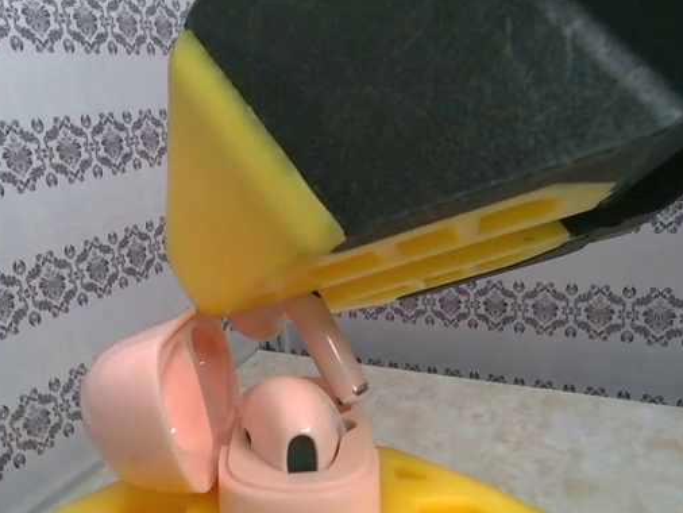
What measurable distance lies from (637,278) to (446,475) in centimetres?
63.1

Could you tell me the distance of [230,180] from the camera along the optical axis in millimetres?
66

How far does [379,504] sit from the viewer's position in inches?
2.47

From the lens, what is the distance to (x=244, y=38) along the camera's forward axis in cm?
6.4

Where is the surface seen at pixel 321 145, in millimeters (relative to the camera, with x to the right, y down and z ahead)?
(-2, -12, 60)

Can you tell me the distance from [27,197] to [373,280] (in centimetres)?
53.8

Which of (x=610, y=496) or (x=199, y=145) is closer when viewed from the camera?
(x=199, y=145)

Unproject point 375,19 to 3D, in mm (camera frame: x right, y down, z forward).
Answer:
(4, -26, 59)

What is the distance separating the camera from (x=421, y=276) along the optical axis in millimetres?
94

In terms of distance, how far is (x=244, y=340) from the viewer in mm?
823

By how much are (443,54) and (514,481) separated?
0.503 metres

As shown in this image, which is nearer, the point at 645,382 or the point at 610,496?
the point at 610,496

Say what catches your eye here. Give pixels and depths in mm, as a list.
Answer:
- open pale-pink plastic charging case [296, 500]: 56 mm

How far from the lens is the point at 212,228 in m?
0.073

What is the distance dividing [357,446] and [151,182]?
655 mm

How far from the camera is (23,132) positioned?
0.513 m

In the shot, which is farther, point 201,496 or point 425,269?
point 425,269

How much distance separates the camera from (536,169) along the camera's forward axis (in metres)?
0.053
